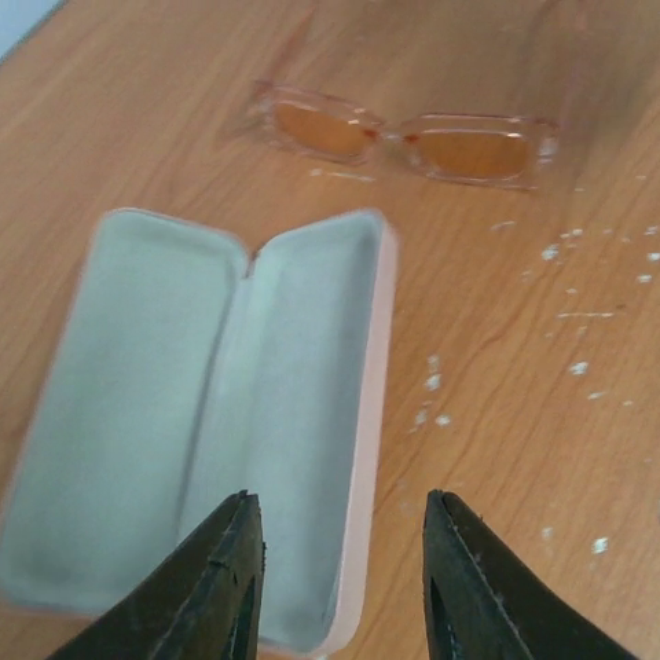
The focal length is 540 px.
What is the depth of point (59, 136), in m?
0.33
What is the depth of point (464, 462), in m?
0.21
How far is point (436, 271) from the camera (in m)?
0.25
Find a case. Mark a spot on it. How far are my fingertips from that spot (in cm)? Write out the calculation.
Where the fingertips would meet: pixel (341, 528), depth ~ 9.5 cm
Case: pixel (215, 374), depth ~ 22.9 cm
Ahead = object depth - fingertip depth = 22.9 - 9.5 = 13.4 cm
Right of the fingertips ~ -5.2 cm
Down from the fingertips ~ -1.7 cm
Total distance = sqrt(ahead**2 + right**2 + down**2) = sqrt(13.4**2 + (-5.2)**2 + (-1.7)**2) = 14.5 cm
